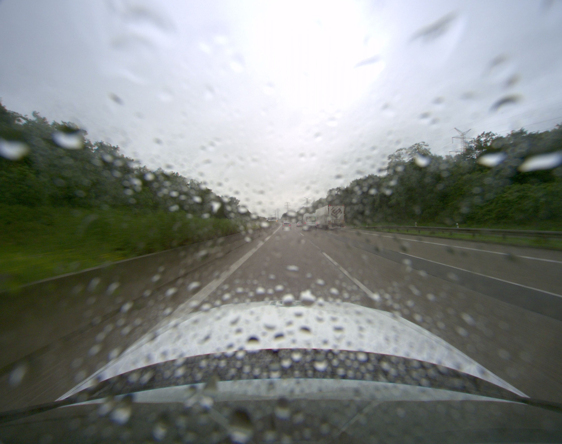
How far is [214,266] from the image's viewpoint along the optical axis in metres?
7.45

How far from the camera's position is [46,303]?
2.72 meters

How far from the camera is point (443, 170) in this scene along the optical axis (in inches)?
1406

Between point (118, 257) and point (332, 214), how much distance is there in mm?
29456

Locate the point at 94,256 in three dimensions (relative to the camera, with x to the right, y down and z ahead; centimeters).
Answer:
(-407, 75, 450)

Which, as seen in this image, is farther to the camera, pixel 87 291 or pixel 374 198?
pixel 374 198

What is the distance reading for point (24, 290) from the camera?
8.26 ft

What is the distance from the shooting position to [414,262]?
741 centimetres

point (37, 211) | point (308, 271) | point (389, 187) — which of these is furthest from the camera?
point (389, 187)

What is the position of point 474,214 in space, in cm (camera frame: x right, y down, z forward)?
(2694, -92, 2991)

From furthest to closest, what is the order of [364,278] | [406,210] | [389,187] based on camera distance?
[389,187] → [406,210] → [364,278]

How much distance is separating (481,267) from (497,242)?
28.0 ft

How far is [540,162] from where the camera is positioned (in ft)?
114

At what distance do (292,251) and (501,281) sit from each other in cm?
767

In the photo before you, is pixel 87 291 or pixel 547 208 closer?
pixel 87 291

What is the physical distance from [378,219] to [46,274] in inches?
2258

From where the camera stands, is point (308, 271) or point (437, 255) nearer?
point (308, 271)

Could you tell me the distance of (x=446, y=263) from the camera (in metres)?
7.24

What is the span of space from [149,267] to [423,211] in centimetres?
4640

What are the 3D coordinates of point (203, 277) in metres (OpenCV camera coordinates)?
(-2.26, 1.56, 5.83)

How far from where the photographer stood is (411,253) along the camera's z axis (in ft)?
31.3

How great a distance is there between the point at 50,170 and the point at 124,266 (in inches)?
1720

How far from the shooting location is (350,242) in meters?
31.4
